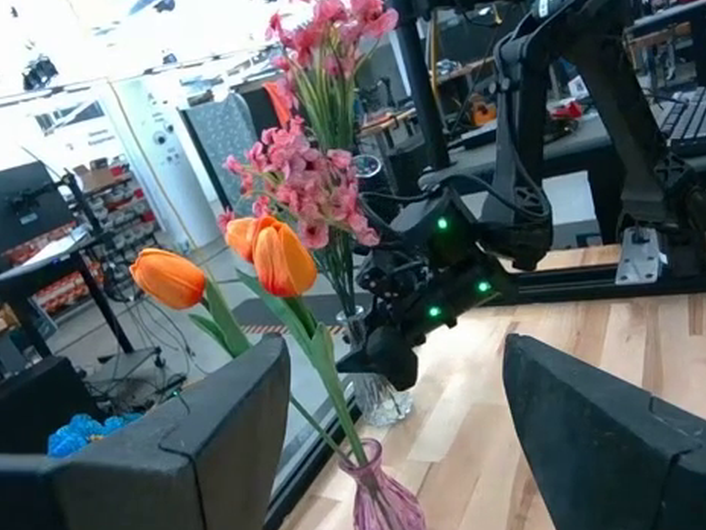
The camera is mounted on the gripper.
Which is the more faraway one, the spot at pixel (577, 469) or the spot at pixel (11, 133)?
The spot at pixel (11, 133).
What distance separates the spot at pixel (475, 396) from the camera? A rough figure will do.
591 millimetres.
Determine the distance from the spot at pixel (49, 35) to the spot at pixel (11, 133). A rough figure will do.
1051 millimetres.
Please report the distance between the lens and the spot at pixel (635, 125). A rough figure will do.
554 millimetres.
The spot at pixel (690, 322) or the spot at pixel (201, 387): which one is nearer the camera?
The spot at pixel (201, 387).
